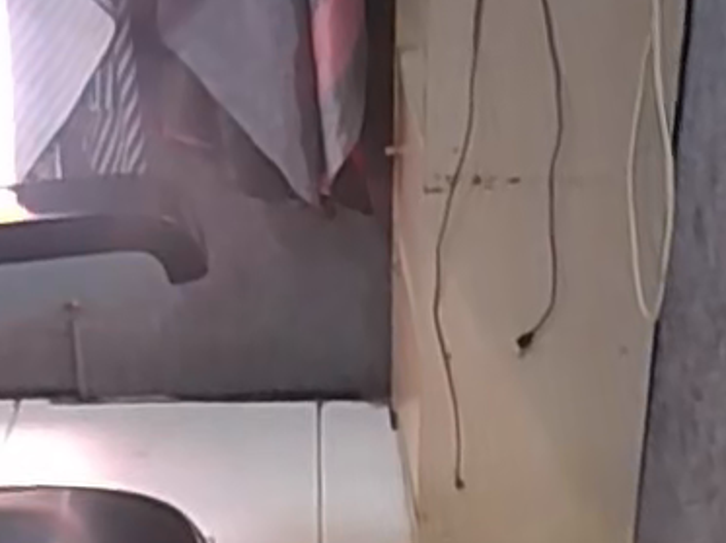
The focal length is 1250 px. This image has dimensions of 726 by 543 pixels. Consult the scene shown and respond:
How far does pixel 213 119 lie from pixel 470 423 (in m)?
0.528

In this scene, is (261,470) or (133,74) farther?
(261,470)

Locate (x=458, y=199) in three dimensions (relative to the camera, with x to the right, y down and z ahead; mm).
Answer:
(115, -87, 1502)

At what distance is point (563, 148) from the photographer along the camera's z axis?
1.455 metres

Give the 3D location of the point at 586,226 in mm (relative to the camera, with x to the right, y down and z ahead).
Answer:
(267, -54, 1493)

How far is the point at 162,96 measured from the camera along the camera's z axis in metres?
1.656

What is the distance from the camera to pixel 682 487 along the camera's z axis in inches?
58.78

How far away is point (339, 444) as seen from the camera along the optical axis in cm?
200.6

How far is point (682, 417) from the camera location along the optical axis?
149.9 centimetres

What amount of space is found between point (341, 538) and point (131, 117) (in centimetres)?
66.6

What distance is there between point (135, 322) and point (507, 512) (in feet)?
2.355

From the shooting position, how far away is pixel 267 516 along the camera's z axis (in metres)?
1.845

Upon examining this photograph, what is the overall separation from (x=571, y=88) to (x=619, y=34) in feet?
0.280

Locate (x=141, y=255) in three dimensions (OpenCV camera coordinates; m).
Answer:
(-0.163, -0.012, 0.915)

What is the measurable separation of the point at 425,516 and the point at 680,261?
51.3 cm

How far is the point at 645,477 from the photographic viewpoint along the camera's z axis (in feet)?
5.237

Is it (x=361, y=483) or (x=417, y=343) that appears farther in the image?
(x=361, y=483)

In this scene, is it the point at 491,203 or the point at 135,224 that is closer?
the point at 135,224

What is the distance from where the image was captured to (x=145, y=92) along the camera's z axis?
1658 millimetres

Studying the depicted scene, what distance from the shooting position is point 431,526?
5.656ft

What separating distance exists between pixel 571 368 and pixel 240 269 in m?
0.569

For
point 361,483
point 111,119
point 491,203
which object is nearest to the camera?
point 491,203

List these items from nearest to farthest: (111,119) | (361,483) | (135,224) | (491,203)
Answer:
(135,224)
(491,203)
(111,119)
(361,483)
